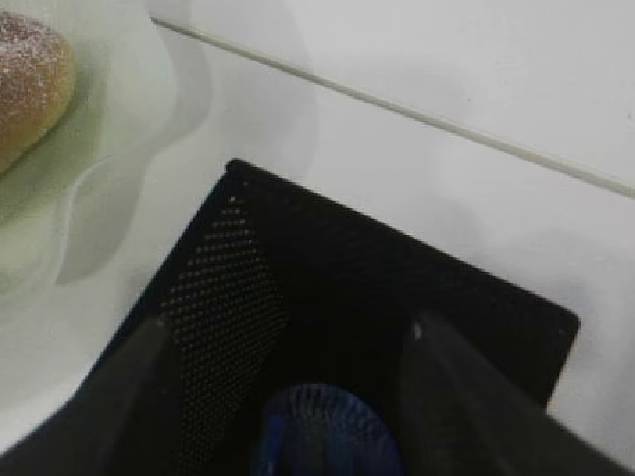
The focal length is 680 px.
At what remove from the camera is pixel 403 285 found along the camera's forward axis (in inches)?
5.77

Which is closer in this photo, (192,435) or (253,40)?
(192,435)

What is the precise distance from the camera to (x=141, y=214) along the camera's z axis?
257 millimetres

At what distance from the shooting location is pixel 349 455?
0.187 meters

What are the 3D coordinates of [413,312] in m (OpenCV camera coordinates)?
(0.022, 0.017, 0.159)

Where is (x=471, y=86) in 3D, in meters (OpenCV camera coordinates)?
(0.061, -0.060, 0.268)

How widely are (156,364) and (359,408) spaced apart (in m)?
0.106

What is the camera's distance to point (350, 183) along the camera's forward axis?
0.255 meters

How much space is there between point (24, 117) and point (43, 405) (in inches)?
3.93

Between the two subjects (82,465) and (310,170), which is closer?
(82,465)

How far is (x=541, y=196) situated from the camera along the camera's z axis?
0.247 metres

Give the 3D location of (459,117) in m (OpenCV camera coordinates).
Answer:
(0.055, -0.047, 0.263)

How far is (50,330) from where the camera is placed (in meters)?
0.240

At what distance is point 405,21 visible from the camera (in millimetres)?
285

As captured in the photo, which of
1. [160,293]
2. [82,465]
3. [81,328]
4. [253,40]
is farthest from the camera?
[253,40]

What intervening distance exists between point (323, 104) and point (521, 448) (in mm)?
207

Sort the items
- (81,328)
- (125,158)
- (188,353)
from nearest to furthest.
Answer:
(188,353) → (81,328) → (125,158)

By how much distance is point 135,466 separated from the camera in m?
0.092

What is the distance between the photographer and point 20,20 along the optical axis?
0.247 metres

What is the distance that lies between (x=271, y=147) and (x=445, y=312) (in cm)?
13.4

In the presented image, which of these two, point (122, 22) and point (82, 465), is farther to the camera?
point (122, 22)

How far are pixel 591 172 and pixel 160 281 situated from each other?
180mm

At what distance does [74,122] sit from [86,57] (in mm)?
28
